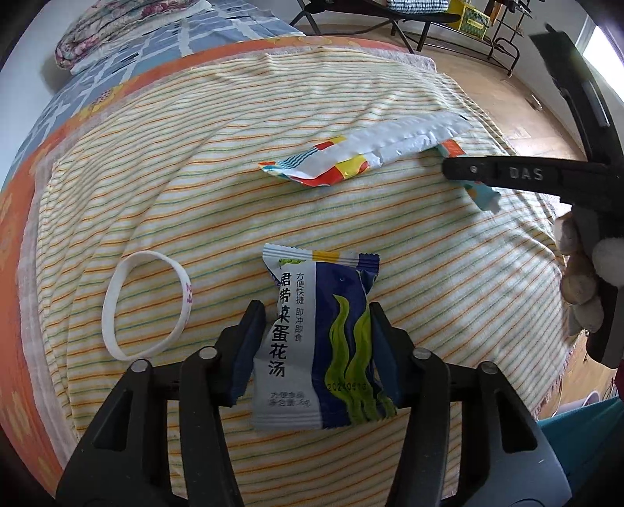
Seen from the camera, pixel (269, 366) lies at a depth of 8.7 cm.
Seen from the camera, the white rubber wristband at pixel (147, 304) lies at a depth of 11.6 cm.
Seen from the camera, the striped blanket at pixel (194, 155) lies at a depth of 15.4 cm.
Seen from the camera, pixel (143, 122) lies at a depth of 17.2 cm.
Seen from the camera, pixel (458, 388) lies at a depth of 5.8 cm.
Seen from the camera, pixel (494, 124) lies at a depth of 24.3 cm.
